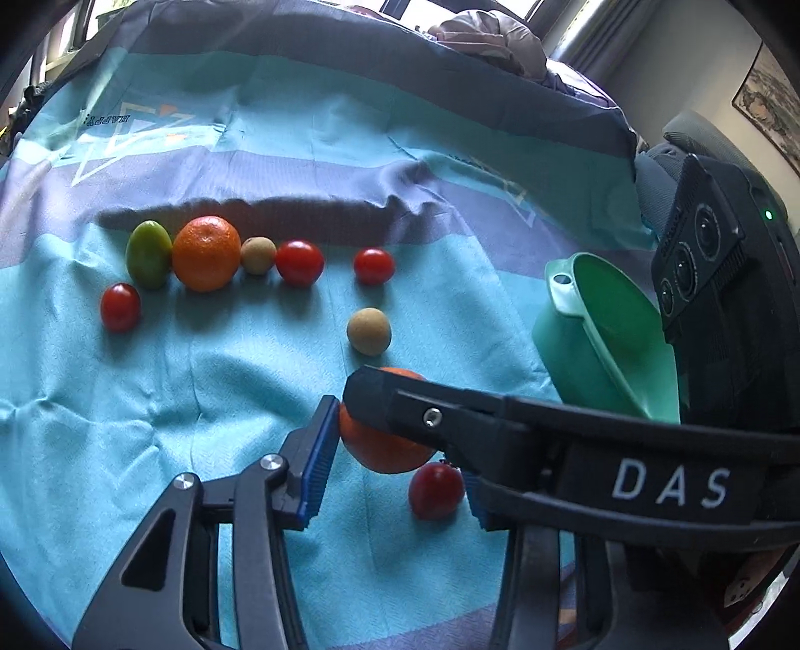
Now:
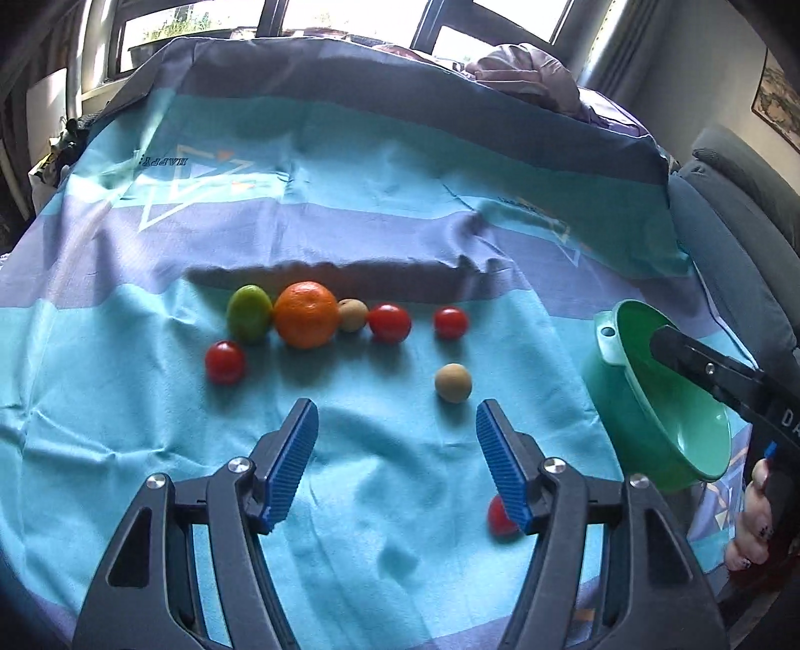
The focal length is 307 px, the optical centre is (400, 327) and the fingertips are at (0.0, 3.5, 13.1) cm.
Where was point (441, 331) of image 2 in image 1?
[362, 274]
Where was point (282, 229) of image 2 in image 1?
[203, 172]
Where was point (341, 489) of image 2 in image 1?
[221, 452]
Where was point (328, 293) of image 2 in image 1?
[230, 228]
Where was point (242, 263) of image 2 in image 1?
[151, 203]
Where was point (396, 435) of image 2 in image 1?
[294, 390]
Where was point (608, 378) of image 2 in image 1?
[563, 332]
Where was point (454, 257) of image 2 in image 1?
[384, 198]
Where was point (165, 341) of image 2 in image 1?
[63, 285]
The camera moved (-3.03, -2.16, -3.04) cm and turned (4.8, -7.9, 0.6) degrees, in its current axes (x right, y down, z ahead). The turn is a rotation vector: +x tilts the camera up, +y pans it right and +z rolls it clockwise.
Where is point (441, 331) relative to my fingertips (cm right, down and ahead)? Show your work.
Same point in image 1: (362, 274)
Lens distortion: small
With the camera's turn undone = (362, 274) rotated by (-4.8, 7.9, -0.6) degrees = (404, 301)
Parallax in x = 404 − 441 = -37 px
Pixels from centre = 404 − 400 = 4 px
Depth = (focal length × move right − pixels from centre × move ahead) ÷ parallax = (307 × (-3.03) − 4 × (-3.04)) ÷ (-37) = (-930.21 − (-12.16)) ÷ (-37) = -918.05 ÷ (-37) = 24.8 cm
Right of the camera = (x − centre x) × depth ÷ focal length = (441 − 400) × 24.8 ÷ 307 = 3.3 cm
Down from the camera = (y − centre y) × depth ÷ focal length = (331 − 327) × 24.8 ÷ 307 = 0.3 cm
Offset = (right, down, depth) − fingertips = (3.3, 0.3, 24.8) − (0.0, 3.5, 13.1) = (3.3, -3.2, 11.7) cm
Between the fingers? no
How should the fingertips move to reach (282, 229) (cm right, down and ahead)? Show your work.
Same point in image 1: (203, 172)
Lens distortion: too large to triangulate
Depth ≈ 26.1 cm
Right of the camera ≈ -11.0 cm
Down from the camera ≈ -9.2 cm
Offset = (right, down, depth) − fingertips = (-11.0, -9.2, 26.1) − (0.0, 3.5, 13.1) = (-11.0, -12.7, 13.0) cm
Between the fingers? no
